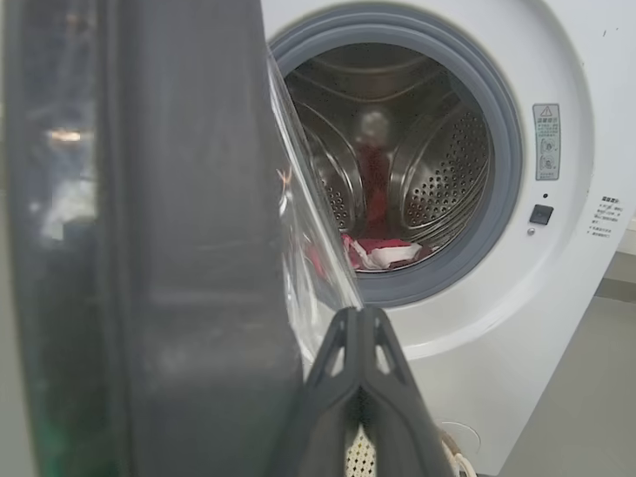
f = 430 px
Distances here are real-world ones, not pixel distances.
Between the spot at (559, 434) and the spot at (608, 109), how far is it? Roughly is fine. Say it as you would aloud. sixty-seven centimetres
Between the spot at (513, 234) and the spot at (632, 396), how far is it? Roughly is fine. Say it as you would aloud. seventy-six centimetres
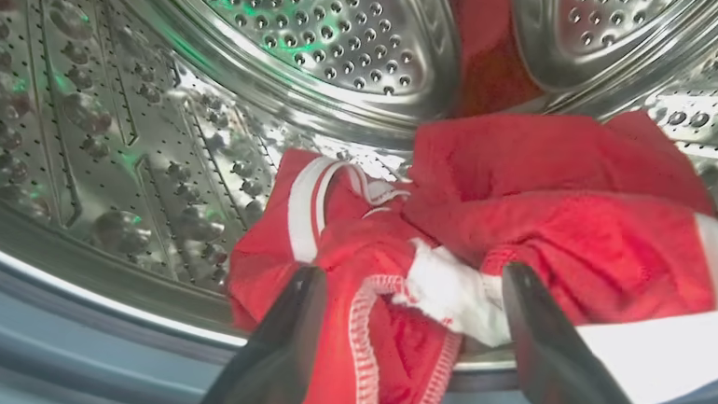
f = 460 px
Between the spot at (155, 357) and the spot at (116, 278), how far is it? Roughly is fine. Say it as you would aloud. four centimetres
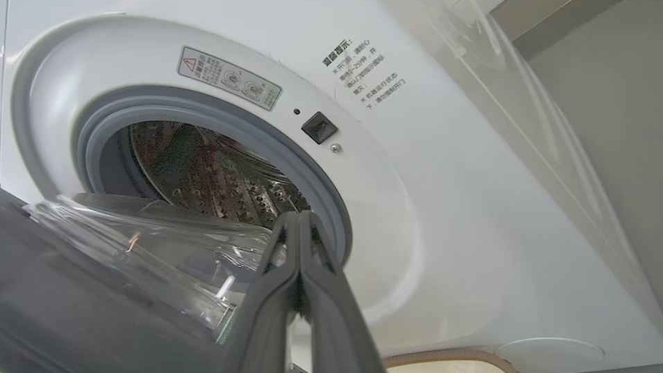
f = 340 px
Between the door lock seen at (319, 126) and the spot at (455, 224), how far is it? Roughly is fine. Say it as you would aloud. fourteen centimetres
